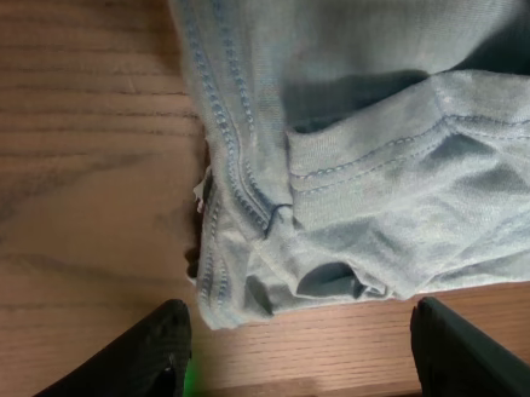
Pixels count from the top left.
- Operator check: the garment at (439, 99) left or right of TCP?
- Right.
- Give the up/down error between the gripper's forward axis and the garment, measured in the wrist camera view. (in millimeters)
- 37 mm up.
- how much further forward from the gripper tips to the garment
(in millimeters)
- 64 mm.
